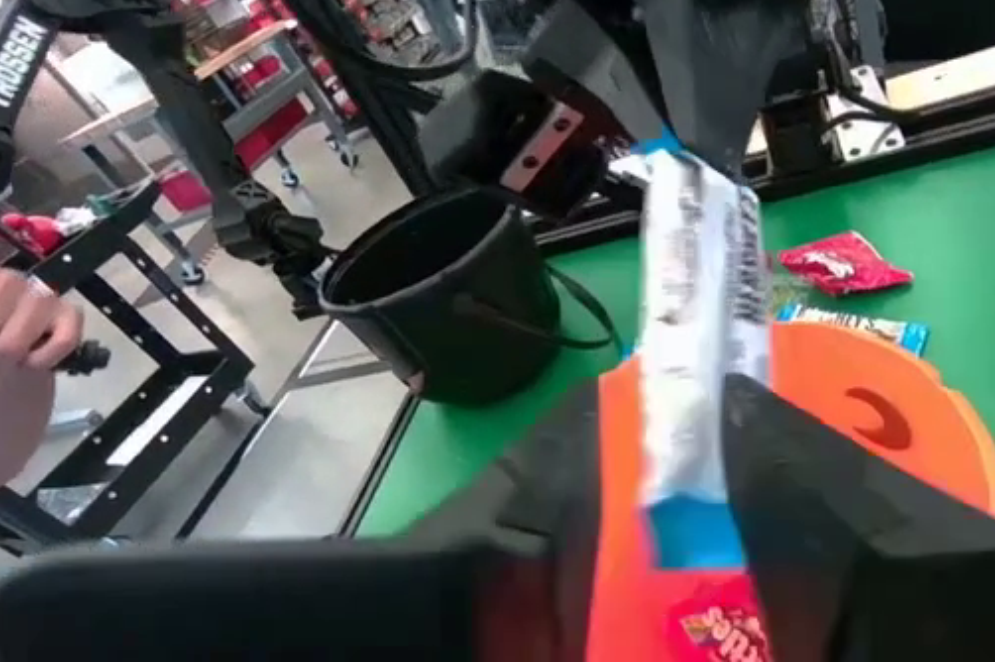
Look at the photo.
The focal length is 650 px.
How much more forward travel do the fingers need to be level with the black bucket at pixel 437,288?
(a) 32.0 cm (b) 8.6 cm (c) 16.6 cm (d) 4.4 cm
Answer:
a
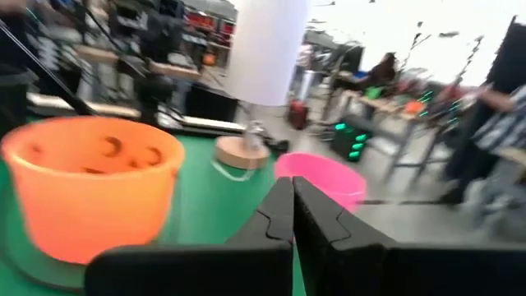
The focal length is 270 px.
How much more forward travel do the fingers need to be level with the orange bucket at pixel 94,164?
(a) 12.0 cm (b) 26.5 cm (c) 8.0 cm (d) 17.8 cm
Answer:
b
